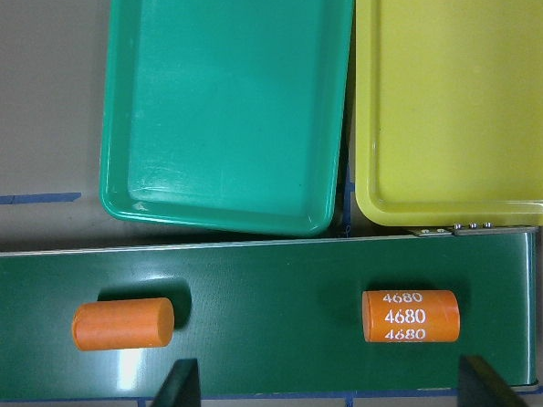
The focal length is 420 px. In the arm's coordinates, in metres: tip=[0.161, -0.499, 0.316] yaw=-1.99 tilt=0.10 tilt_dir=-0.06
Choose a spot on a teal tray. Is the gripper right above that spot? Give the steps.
Teal tray: at (225, 83)
Spot straight below the gripper: (316, 268)
Offset right in the image ≈ -0.094 m
Offset up in the image ≈ 0.198 m
Image right, in the arm's axes = (cos(yaw), sin(yaw)) = (cos(-1.99), sin(-1.99)) = (-0.407, -0.913)
Image up, in the arm's axes = (-sin(yaw), cos(yaw)) = (0.913, -0.407)
Move = offset right × image right + offset up × image up = -0.094 × (-0.407, -0.913) + 0.198 × (0.913, -0.407) = (0.219, 0.005) m
New position = tip + move = (0.161, -0.499) + (0.219, 0.005) = (0.380, -0.494) m
Length of the move = √(0.219² + 0.005²) = 0.219 m
Lined up (within 0.02 m)? 0.219 ≥ 0.02, so no
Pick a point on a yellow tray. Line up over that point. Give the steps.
Yellow tray: at (471, 80)
Spot straight below the gripper: (316, 268)
Offset right in the image ≈ 0.172 m
Offset up in the image ≈ 0.192 m
Image right, in the arm's axes = (cos(yaw), sin(yaw)) = (cos(-1.99), sin(-1.99)) = (-0.407, -0.913)
Image up, in the arm's axes = (-sin(yaw), cos(yaw)) = (0.913, -0.407)
Move = offset right × image right + offset up × image up = 0.172 × (-0.407, -0.913) + 0.192 × (0.913, -0.407) = (0.105, -0.235) m
New position = tip + move = (0.161, -0.499) + (0.105, -0.235) = (0.266, -0.734) m
Length of the move = √(0.105² + (-0.235)²) = 0.257 m
Lined up before moving (within 0.02 m)? 0.257 ≥ 0.02, so no
